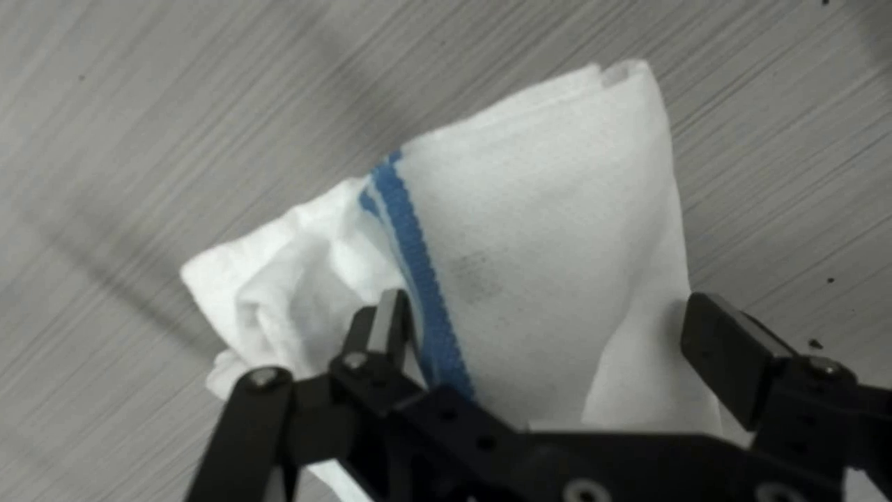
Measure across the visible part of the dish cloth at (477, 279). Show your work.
Physical size ≈ 14.7 cm
Edge pixels: (213, 326), (684, 244)
Size in the image = √((684 - 213)² + (326 - 244)²) = 478 px
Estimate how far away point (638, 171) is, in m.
0.132
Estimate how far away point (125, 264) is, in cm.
15.9
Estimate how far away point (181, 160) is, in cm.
14.5
